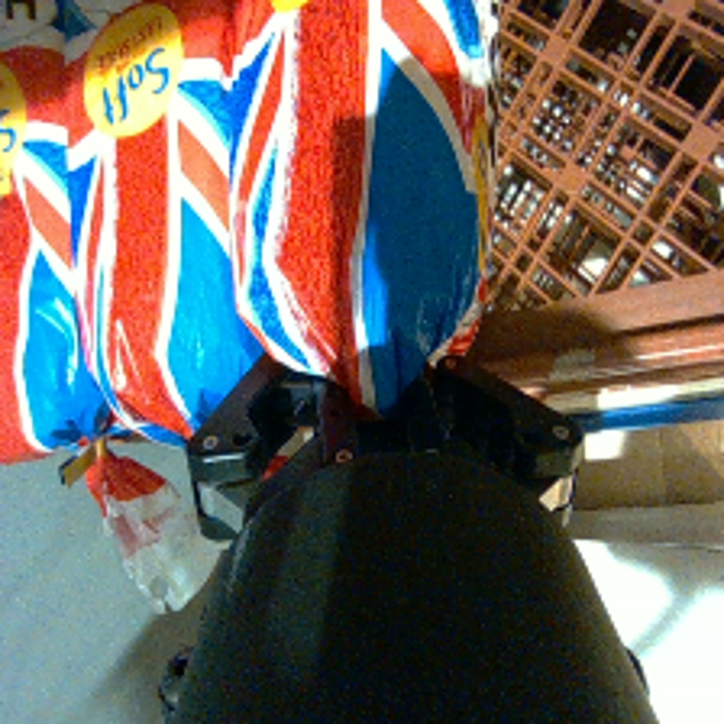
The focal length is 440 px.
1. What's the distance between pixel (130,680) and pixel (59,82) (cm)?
50.3cm
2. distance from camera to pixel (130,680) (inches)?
20.3in
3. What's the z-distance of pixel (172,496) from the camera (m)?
0.301m
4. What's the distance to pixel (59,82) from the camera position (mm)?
218mm
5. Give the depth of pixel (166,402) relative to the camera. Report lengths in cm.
19.5cm
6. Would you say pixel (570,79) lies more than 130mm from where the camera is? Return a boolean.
true
